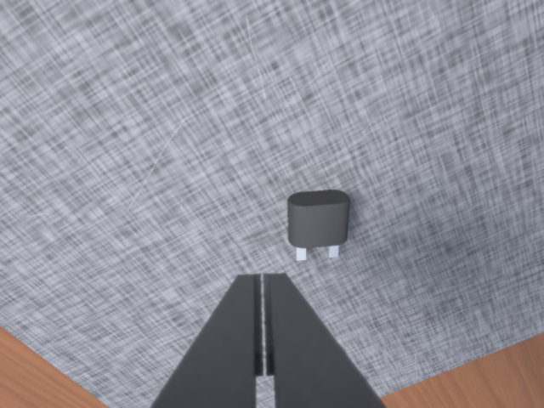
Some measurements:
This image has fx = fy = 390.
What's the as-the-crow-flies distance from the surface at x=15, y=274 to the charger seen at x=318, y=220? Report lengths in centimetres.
Approx. 20.6 centimetres
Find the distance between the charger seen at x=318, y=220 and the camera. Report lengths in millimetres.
Approx. 238 millimetres
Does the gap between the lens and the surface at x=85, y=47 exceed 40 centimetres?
No
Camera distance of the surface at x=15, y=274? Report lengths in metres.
Approx. 0.262 metres
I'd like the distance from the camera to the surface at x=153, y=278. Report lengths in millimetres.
Approx. 274 millimetres
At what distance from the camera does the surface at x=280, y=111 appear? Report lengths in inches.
Approx. 8.8 inches
